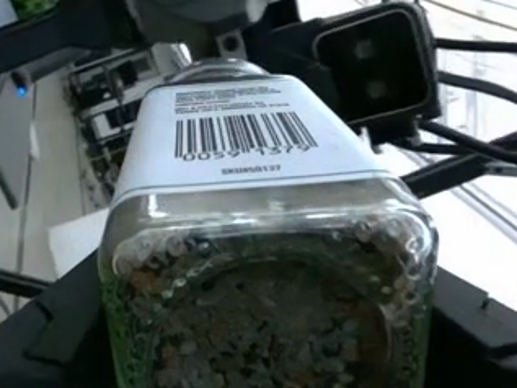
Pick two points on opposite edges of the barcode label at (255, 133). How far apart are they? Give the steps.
True span: about 2.3 cm
Endpoints: (175, 140), (309, 130)
Span in pixels = sqrt((309 - 175)^2 + (140 - 130)^2) = 134 px
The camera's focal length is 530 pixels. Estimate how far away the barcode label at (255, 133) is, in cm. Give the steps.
Depth = focal length * true span / span in pixels = 530 * 2.3 / 134 = 9.1 cm
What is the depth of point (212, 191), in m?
0.069
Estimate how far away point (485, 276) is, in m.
2.638
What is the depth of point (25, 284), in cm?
66.1
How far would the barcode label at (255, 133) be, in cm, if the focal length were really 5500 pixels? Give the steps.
Depth = focal length * true span / span in pixels = 5500 * 2.3 / 134 = 94.4 cm
